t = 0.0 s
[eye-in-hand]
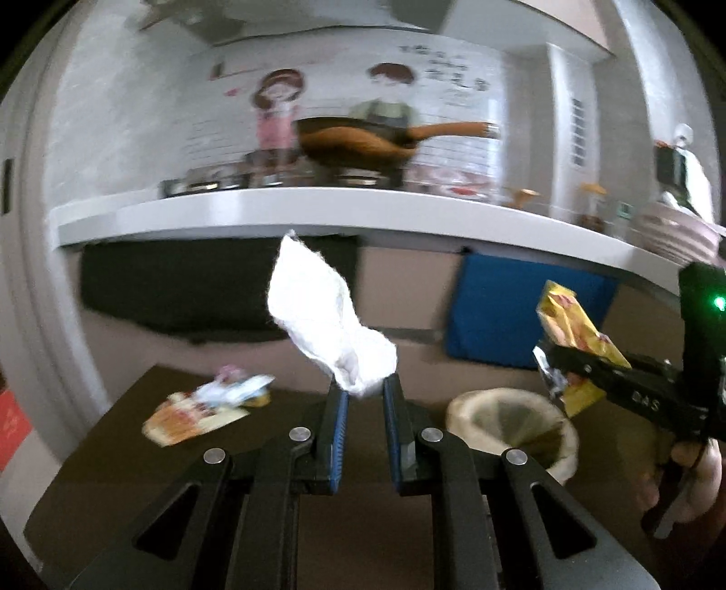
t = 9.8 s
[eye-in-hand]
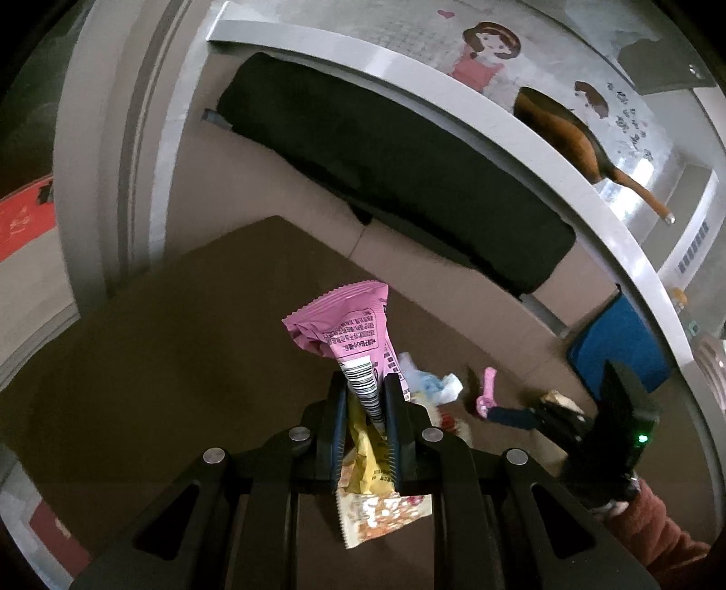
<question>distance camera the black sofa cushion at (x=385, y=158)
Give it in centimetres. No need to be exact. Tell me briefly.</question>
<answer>Maybe 37 cm.</answer>
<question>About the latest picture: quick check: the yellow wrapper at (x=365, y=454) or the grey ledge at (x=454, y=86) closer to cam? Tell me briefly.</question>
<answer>Going with the yellow wrapper.</answer>
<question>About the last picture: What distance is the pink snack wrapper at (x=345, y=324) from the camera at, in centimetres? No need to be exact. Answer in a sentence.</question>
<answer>I'd estimate 11 cm.</answer>
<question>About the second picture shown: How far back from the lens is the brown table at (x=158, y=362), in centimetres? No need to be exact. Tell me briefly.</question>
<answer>19 cm.</answer>
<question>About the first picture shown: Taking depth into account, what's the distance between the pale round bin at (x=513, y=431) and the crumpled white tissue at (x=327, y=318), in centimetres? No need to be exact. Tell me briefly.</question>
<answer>Somewhere around 50 cm.</answer>
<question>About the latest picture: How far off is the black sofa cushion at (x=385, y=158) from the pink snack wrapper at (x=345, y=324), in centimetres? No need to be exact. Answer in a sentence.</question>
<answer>My estimate is 34 cm.</answer>
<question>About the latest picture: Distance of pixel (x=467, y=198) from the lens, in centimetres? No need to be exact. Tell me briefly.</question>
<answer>Looks like 37 cm.</answer>
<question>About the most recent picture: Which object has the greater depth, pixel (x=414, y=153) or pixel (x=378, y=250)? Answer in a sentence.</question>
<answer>Pixel (x=378, y=250) is the farther one.</answer>
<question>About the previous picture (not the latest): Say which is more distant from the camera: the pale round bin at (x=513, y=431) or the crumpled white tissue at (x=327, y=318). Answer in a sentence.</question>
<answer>The farther one is the pale round bin.</answer>
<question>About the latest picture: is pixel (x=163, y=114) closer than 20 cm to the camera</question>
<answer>no</answer>
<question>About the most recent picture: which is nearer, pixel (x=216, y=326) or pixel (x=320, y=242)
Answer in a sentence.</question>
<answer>Pixel (x=216, y=326) is the nearer one.</answer>
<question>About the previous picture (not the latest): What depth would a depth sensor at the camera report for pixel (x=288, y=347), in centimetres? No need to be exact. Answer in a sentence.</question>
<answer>It's 46 cm away.</answer>
